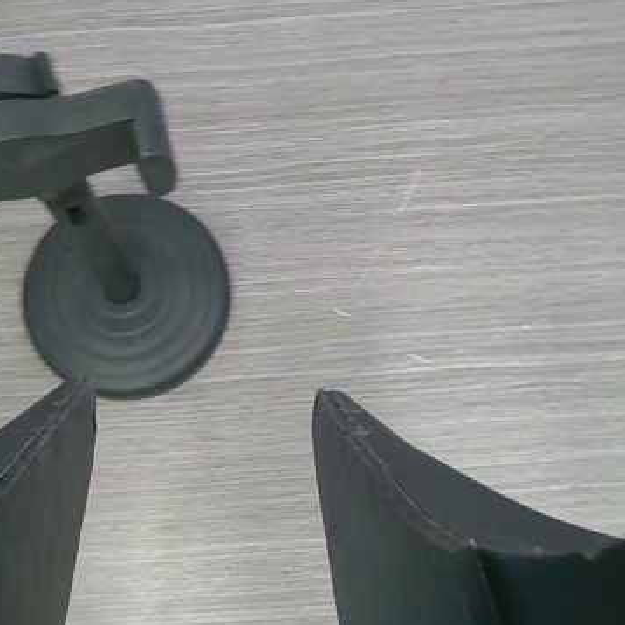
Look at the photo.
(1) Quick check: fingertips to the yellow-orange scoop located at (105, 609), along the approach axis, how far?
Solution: I'd need a view that shows the yellow-orange scoop, and this one doesn't.
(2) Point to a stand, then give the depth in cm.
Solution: (124, 295), 34.5 centimeters
